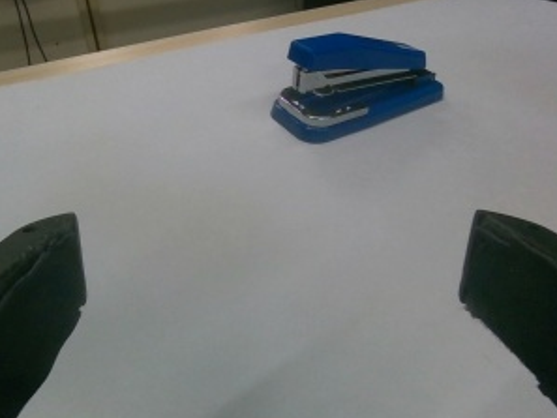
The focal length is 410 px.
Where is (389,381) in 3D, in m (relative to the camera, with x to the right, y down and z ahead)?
(0.041, 0.065, 0.159)

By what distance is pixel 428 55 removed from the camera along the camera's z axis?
1.327 ft

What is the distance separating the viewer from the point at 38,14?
116.5cm

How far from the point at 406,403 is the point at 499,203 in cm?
13.9

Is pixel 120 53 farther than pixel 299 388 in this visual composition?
Yes

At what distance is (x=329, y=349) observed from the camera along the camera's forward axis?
0.167 m

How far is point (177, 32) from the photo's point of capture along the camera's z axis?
1492 millimetres

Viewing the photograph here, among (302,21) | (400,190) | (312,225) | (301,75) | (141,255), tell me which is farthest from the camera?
(302,21)

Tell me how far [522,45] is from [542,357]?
0.443 meters

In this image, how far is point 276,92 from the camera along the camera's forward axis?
0.333 m

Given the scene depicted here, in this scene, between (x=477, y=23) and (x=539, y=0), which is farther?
(x=539, y=0)

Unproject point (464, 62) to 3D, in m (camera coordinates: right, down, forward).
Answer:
(0.168, -0.134, 0.391)

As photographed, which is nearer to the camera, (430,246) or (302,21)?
(430,246)

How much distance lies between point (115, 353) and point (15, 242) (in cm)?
10.2

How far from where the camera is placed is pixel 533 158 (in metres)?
0.278

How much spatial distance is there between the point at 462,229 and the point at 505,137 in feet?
0.362

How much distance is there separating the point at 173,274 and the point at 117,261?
3.0 centimetres

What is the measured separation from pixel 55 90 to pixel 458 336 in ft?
1.094

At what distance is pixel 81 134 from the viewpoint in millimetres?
274

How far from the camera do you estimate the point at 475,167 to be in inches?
10.50

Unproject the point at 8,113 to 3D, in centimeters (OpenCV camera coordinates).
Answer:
(-21.0, -7.4, 29.2)

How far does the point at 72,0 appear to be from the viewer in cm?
121.2

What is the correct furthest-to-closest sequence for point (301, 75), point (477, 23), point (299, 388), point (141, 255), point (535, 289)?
point (477, 23), point (301, 75), point (141, 255), point (299, 388), point (535, 289)
